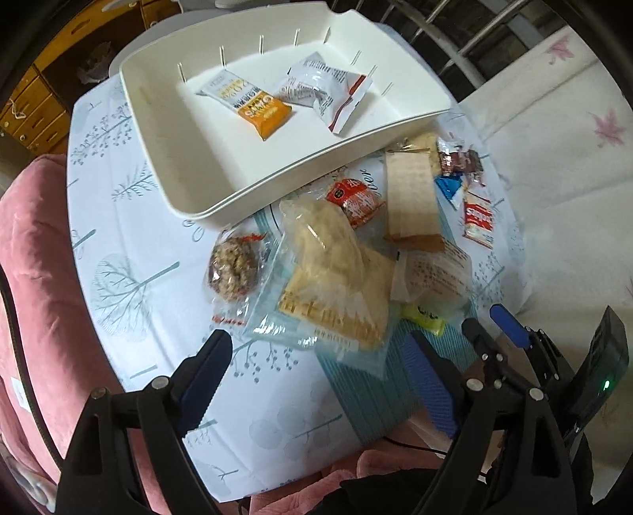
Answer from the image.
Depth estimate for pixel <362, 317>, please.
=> approx. 22.3 centimetres
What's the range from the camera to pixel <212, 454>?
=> approx. 20.3 centimetres
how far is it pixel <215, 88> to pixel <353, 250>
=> approx. 25.0 centimetres
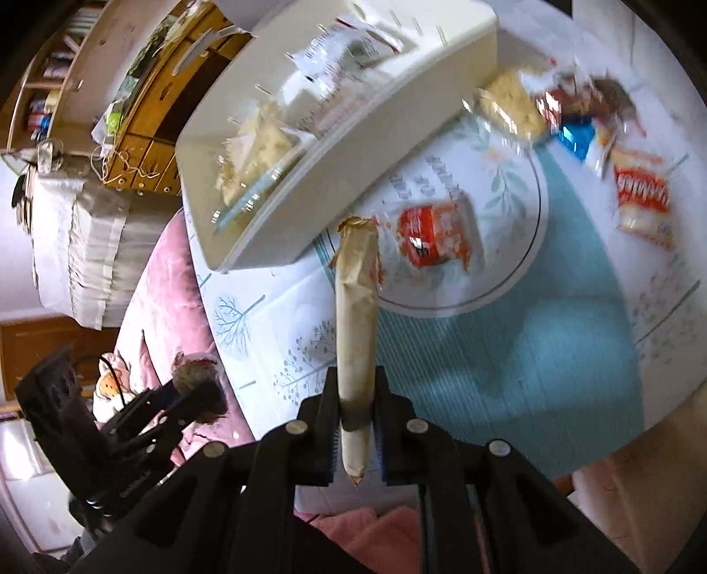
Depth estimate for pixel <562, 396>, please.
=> approx. 15.2 centimetres
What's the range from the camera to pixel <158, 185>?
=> approx. 105.6 centimetres
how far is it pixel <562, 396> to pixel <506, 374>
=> approx. 5.3 centimetres
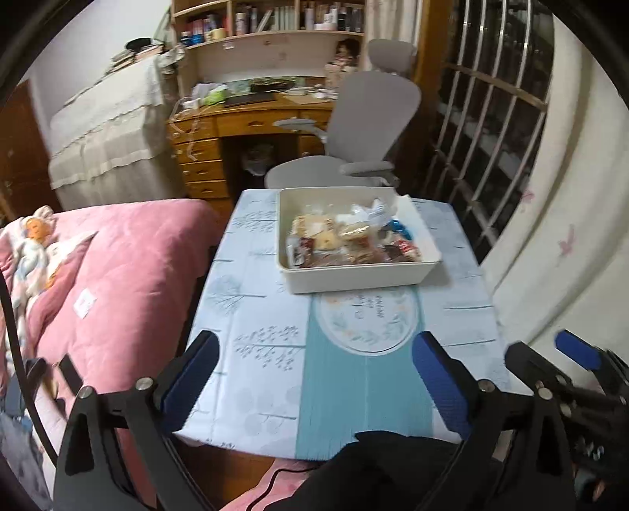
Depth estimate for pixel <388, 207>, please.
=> approx. 61.2 centimetres
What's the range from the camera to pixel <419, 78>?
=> approx. 68.5 centimetres
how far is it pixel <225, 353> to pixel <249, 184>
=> approx. 162.2 centimetres
